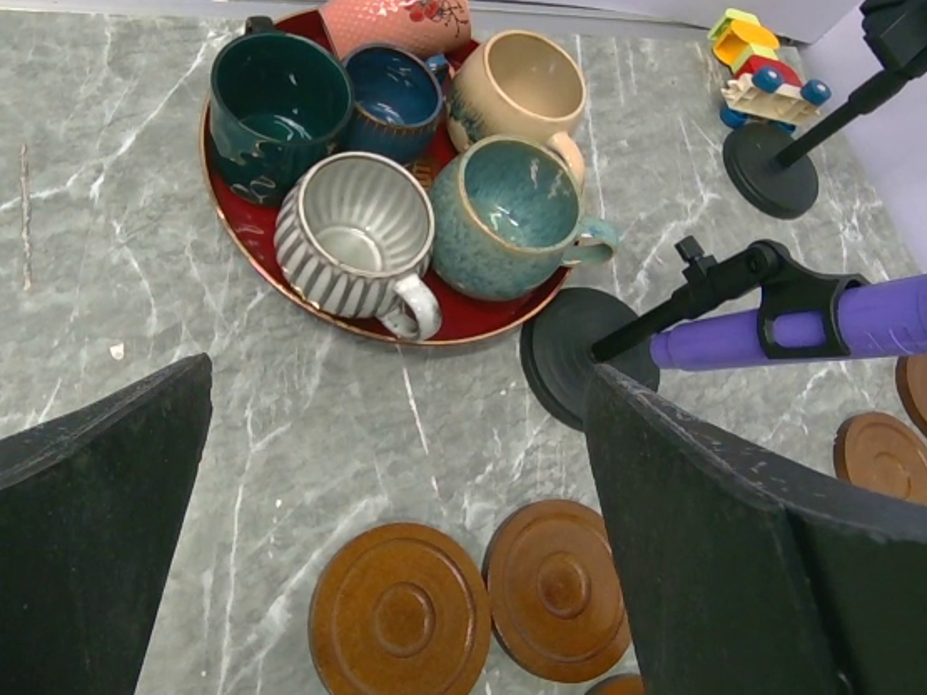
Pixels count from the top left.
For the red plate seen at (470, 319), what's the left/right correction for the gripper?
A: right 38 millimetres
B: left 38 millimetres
A
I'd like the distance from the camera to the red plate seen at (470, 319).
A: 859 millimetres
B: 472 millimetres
B
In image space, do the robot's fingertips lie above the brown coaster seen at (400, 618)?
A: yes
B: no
A
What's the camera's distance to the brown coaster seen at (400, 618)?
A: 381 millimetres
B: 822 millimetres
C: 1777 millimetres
A
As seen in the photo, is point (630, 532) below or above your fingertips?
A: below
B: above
A
